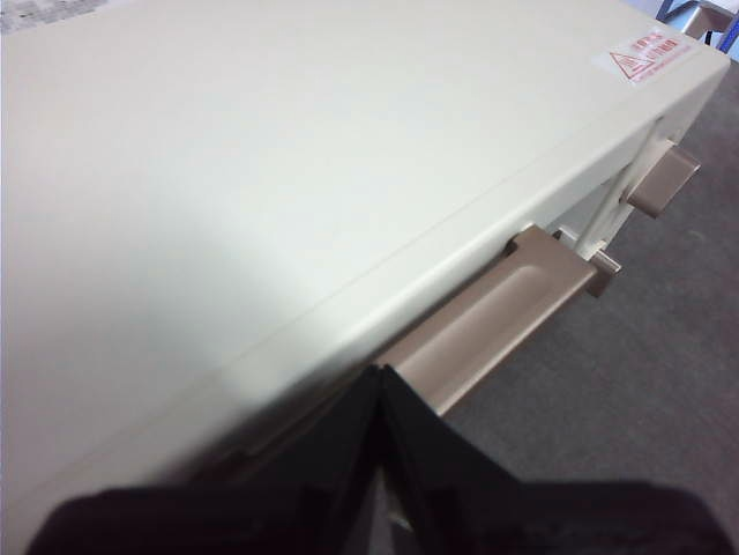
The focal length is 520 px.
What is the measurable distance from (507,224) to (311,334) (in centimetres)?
7.1

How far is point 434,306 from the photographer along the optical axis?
0.156 m

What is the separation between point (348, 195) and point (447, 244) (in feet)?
0.109

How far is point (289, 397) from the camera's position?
0.406 feet

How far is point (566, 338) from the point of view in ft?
1.242

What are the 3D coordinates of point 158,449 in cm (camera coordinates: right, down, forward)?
(-4.6, 3.6, 11.0)

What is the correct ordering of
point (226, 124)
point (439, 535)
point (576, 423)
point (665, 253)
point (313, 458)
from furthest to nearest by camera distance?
1. point (665, 253)
2. point (576, 423)
3. point (226, 124)
4. point (313, 458)
5. point (439, 535)

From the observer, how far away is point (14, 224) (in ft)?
0.458

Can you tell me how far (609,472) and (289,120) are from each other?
283mm

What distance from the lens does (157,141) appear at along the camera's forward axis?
16.3cm

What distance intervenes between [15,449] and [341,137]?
12.1cm

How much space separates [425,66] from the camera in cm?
20.1

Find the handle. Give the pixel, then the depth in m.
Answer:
(485, 325), 0.151 m

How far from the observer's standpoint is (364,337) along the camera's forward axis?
0.438 ft

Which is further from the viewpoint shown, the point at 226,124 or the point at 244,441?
the point at 226,124

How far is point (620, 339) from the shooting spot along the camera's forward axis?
1.255 feet

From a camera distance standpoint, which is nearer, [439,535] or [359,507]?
[439,535]

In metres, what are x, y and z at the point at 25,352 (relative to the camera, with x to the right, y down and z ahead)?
(-0.080, 0.017, 0.120)
